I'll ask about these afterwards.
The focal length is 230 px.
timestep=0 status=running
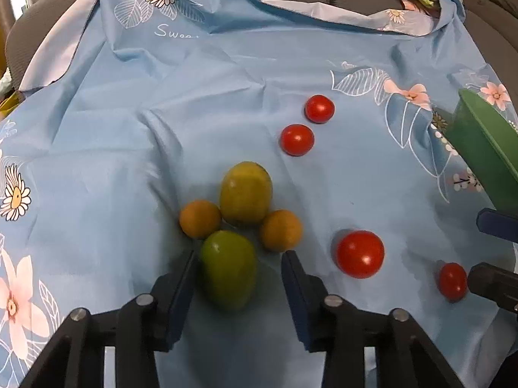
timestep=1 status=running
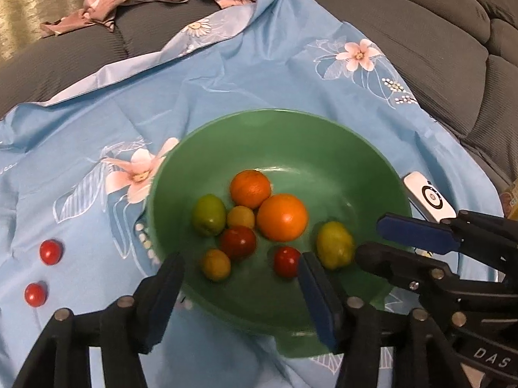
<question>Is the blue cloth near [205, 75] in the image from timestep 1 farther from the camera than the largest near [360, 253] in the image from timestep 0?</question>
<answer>Yes</answer>
